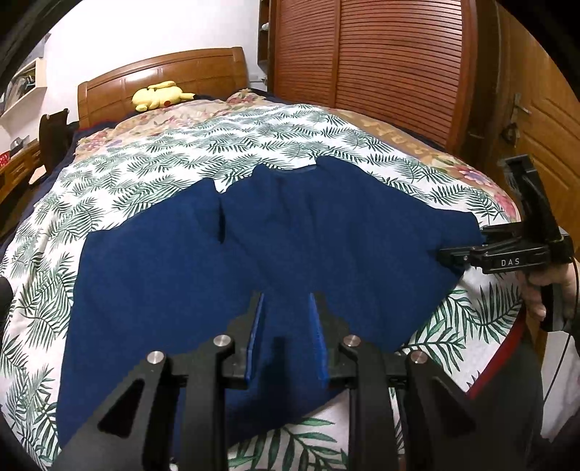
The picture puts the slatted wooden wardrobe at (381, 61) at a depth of six hundred sixty-three millimetres.
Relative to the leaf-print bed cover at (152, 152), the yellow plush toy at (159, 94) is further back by five hundred thirty-five millimetres.
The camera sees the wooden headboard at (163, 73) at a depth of one thousand one hundred thirty-eight millimetres.
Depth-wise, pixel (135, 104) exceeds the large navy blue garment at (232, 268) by eight hundred twenty-one millimetres.
